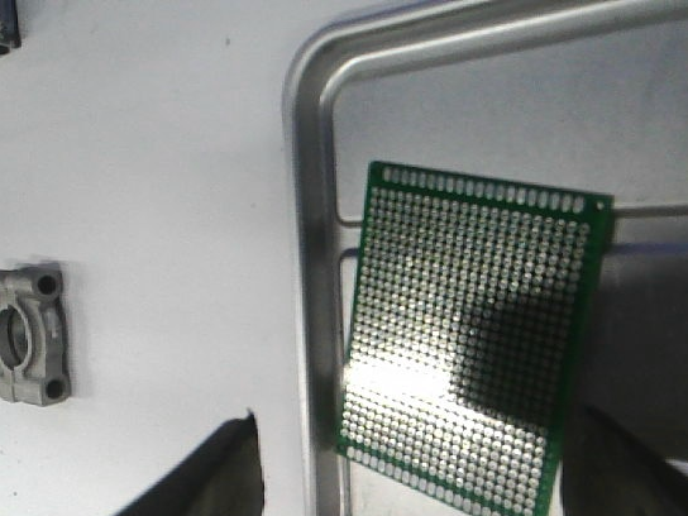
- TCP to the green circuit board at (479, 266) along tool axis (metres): 0.038
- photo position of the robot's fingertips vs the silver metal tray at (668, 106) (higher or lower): lower
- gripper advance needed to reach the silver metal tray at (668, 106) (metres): 0.026
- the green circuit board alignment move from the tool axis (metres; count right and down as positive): (+0.015, -0.026)
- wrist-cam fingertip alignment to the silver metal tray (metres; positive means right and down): (+0.048, -0.061)
